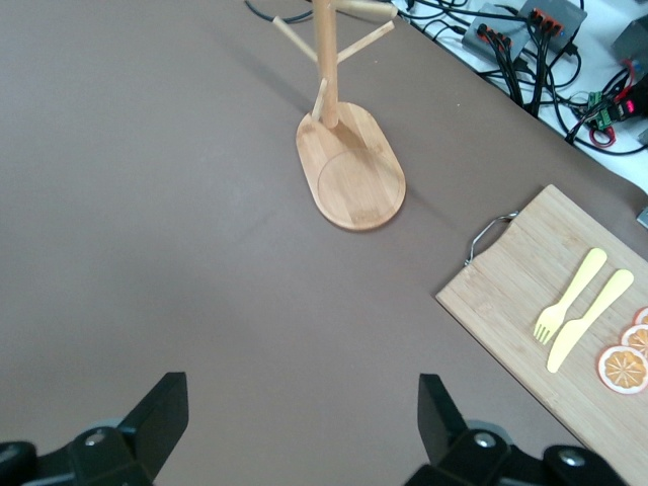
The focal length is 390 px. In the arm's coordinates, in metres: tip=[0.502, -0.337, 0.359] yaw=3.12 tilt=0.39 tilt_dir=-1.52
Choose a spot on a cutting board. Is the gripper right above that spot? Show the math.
Cutting board: pixel (498, 296)
Where the gripper would land: (329, 378)
Error right in the image ~ 0.225 m
Error up in the image ~ 0.101 m
Image right, in the arm's axes = (cos(yaw), sin(yaw)) = (cos(3.12), sin(3.12)) = (-1.000, 0.022)
Image up, in the arm's axes = (-sin(yaw), cos(yaw)) = (-0.022, -1.000)
Move = error right * image right + error up * image up = 0.225 * (-1.000, 0.022) + 0.101 * (-0.022, -1.000) = (-0.227, -0.096) m
New position = tip + move = (0.502, -0.337) + (-0.227, -0.096) = (0.275, -0.433) m
Length of the move = sqrt((-0.227)**2 + (-0.096)**2) = 0.246 m
Lined up (within 0.02 m)? 0.246 >= 0.02, so no
